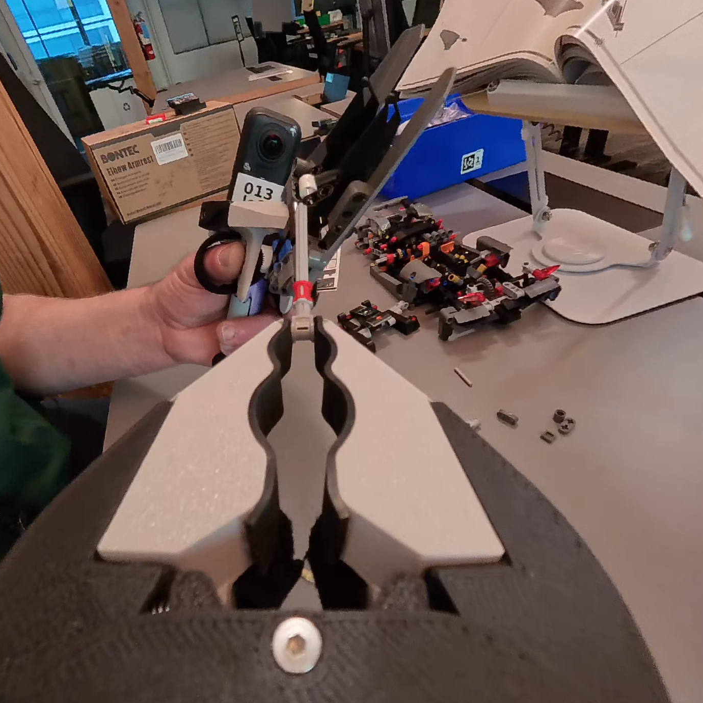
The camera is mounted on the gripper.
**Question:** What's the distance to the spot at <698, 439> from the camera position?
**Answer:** It's 319 mm away.

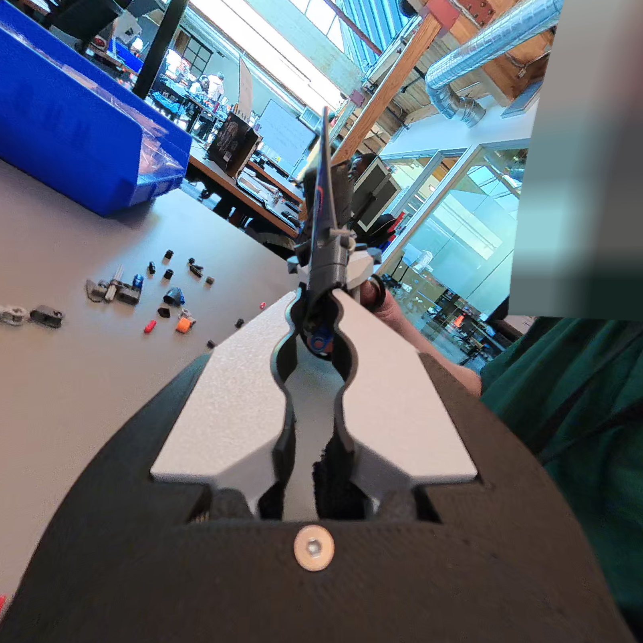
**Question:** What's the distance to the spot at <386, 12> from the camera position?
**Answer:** It's 4380 mm away.

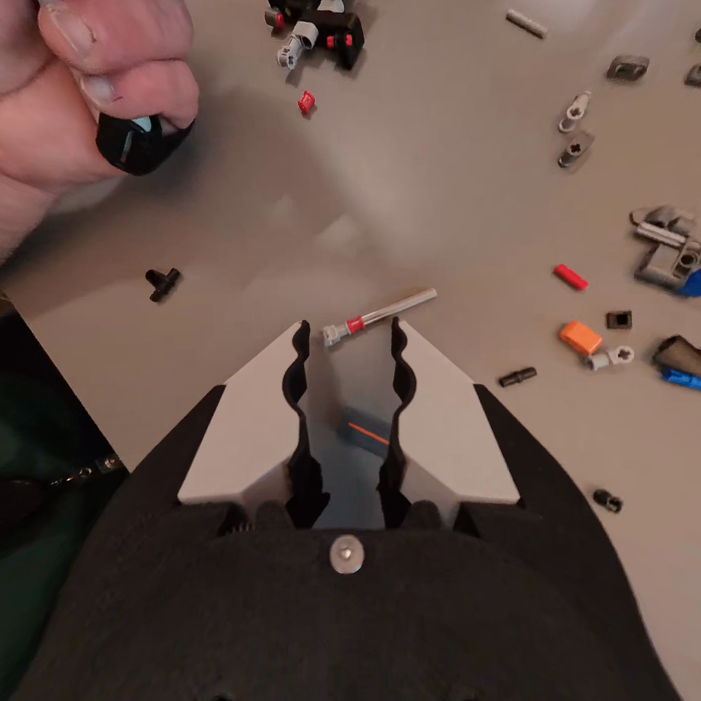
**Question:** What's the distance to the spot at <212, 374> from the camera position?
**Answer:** It's 173 mm away.

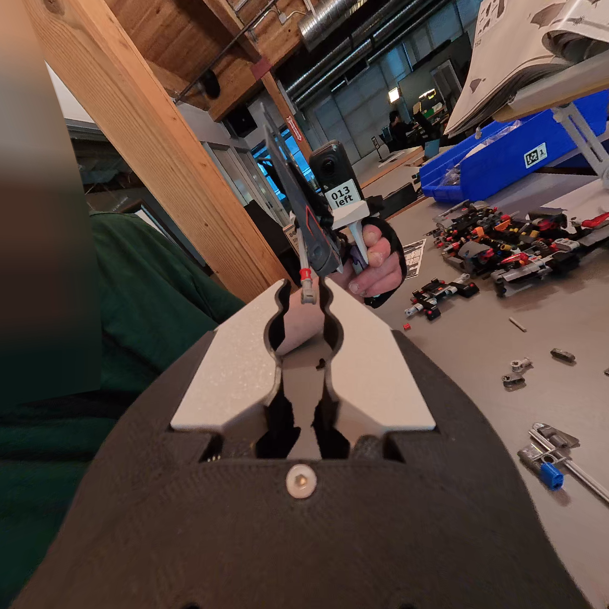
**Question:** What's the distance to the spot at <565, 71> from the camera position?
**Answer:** It's 269 mm away.

